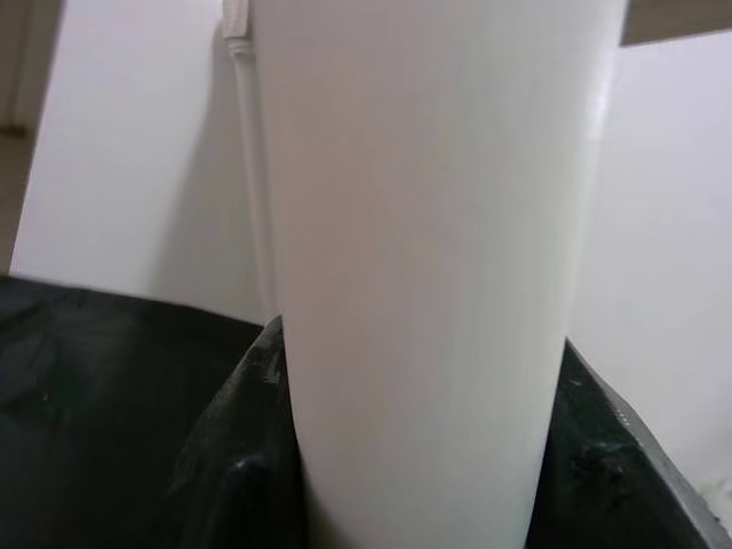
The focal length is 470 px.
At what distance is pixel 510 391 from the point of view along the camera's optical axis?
54 millimetres

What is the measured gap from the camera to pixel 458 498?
55 millimetres

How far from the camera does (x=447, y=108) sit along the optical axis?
4.6 centimetres

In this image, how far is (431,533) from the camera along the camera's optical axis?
0.189 feet

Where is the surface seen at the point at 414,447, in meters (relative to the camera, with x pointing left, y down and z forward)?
(-0.005, 0.020, 0.053)

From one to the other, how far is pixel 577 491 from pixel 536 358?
2.1cm

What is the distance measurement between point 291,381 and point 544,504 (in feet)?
0.125

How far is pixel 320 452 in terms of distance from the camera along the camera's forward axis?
58mm

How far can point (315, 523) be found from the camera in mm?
61

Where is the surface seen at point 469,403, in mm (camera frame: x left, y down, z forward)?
(-11, 15, 52)

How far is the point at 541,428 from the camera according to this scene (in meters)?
0.059

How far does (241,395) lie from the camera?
0.209 ft

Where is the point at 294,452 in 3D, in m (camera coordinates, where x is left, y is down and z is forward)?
(0.009, 0.023, 0.058)

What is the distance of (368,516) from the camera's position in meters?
0.057

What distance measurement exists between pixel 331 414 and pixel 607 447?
0.034 metres

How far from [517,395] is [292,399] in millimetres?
28
